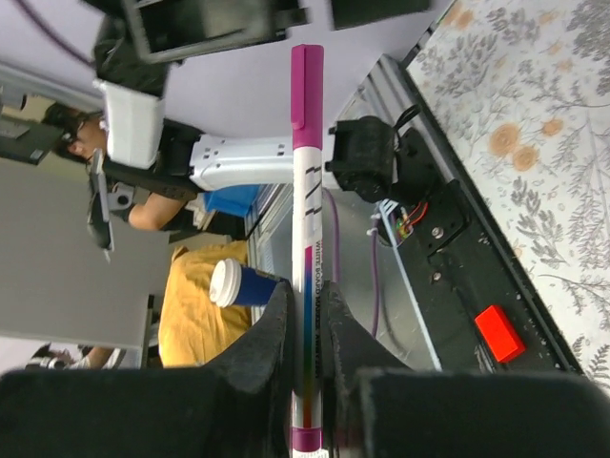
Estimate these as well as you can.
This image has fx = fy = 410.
the capped marker at x=306, y=191 z-depth - 14.1 centimeters
camera proximity the surface at x=603, y=156 vs the surface at x=287, y=181 - the surface at x=603, y=156
distance between the capped marker at x=306, y=191 and the surface at x=287, y=181 - 38.5 centimeters
depth of the surface at x=89, y=258 - 214.5 centimeters
the surface at x=145, y=260 depth estimate - 226.9 centimeters
farther from viewpoint the surface at x=527, y=275 vs the surface at x=398, y=98 - the surface at x=398, y=98
the surface at x=389, y=72 distance from lens - 70.6 centimeters
estimated 3D distance, the surface at x=389, y=72 to the surface at x=145, y=260 - 191.8 centimeters
